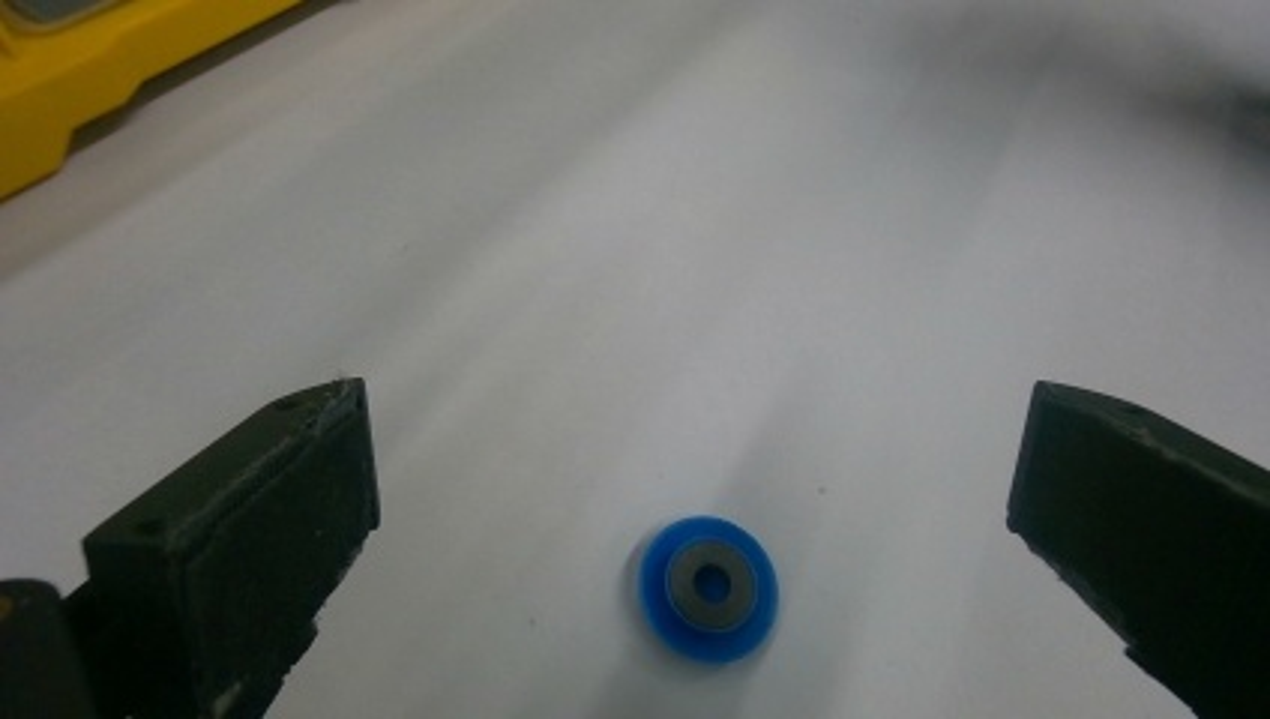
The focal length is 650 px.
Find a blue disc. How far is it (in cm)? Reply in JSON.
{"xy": [708, 576], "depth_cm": 13.7}
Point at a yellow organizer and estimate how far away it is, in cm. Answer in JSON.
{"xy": [76, 61], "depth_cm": 17.1}
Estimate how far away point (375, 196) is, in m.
0.190
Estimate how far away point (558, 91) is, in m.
0.228
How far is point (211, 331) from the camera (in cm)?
15.9
